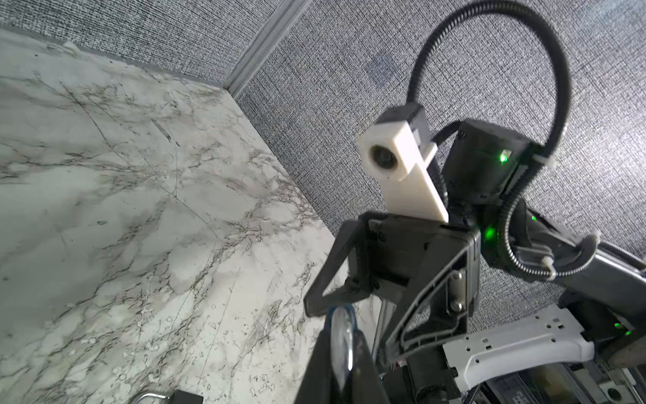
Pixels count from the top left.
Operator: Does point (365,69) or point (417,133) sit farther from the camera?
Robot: Point (365,69) is the more distant one.
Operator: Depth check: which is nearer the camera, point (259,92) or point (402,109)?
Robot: Point (402,109), I think.
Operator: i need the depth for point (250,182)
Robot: It's 55.8 cm away.
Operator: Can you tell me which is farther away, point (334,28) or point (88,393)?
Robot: Point (334,28) sits farther back.
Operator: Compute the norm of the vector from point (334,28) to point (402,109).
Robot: Roughly 62.1 cm.
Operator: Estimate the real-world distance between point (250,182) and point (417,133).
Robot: About 45.3 cm, straight-line.
